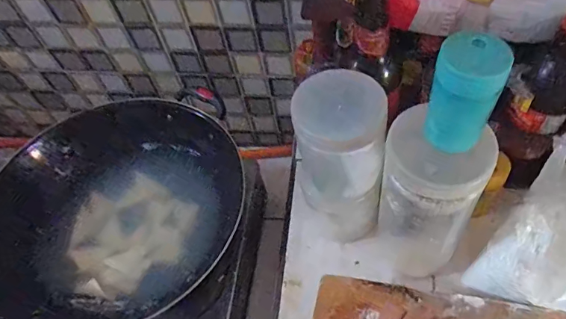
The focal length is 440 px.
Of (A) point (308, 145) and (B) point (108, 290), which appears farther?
(B) point (108, 290)

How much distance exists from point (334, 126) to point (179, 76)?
0.435 m

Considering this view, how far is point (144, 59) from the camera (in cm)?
73.5

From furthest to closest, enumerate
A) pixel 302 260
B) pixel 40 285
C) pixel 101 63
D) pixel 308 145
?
pixel 101 63 → pixel 40 285 → pixel 302 260 → pixel 308 145

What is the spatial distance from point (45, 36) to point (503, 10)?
68.7 centimetres

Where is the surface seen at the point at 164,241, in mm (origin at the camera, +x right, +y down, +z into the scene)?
(-175, 123, 673)

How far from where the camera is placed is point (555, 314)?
402mm

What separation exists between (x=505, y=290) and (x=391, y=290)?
114mm

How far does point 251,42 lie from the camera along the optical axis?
2.198 ft

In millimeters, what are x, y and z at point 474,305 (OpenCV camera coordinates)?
(190, 144, 417)

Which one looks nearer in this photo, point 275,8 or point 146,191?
point 275,8

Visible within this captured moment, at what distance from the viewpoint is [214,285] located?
0.616 meters

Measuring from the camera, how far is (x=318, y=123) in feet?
1.297

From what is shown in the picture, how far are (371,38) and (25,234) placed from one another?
20.19 inches

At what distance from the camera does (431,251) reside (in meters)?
0.467

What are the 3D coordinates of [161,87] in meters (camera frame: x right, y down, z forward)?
(-0.206, -0.123, 0.769)

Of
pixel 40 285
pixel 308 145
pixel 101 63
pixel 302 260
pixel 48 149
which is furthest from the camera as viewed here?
pixel 101 63

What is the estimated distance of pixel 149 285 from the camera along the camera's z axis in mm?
647

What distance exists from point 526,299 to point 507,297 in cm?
1.8

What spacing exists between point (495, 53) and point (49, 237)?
0.597m

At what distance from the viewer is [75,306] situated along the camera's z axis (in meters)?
0.604

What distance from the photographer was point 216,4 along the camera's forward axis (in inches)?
24.70
